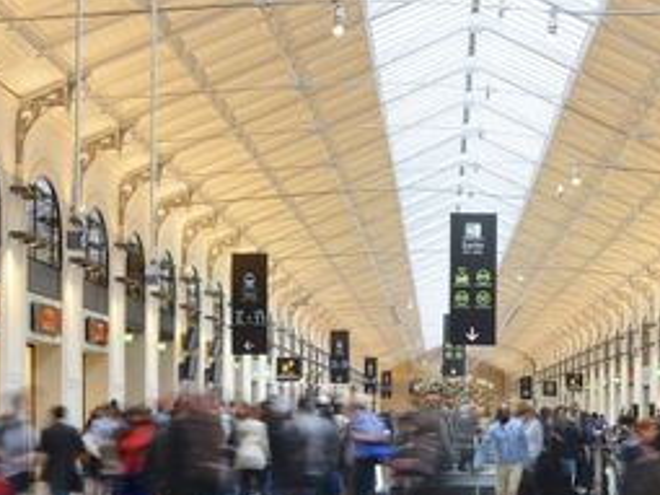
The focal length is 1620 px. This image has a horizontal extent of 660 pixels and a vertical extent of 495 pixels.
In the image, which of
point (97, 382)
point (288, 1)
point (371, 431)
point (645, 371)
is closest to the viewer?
point (371, 431)

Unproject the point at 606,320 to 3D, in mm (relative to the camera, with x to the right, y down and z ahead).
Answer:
(12681, 3331, 73541)

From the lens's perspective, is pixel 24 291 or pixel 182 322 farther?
pixel 182 322

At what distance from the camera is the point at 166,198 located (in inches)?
1515

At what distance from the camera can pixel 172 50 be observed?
28.7 metres

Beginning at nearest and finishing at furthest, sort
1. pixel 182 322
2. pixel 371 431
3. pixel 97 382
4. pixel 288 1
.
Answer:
pixel 371 431 → pixel 288 1 → pixel 97 382 → pixel 182 322

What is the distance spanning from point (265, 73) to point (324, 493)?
16.5 metres

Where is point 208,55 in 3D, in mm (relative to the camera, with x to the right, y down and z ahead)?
(-2220, -3524, 30108)

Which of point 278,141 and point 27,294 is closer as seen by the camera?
point 27,294

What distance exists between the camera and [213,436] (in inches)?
511

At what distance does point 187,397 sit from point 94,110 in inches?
710

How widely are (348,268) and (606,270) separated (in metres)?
10.7

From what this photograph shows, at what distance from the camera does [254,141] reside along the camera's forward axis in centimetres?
3806

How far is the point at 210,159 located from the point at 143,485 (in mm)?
24880

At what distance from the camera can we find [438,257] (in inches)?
2672

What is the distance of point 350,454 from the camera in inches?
788

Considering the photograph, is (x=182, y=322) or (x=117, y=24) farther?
(x=182, y=322)

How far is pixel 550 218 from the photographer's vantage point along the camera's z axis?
176ft

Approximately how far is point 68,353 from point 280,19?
7220mm

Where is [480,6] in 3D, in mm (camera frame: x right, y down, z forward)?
(3003, -4823, 32292)

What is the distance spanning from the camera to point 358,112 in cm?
3883

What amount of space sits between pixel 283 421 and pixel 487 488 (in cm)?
863

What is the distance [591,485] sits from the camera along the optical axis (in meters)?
24.9
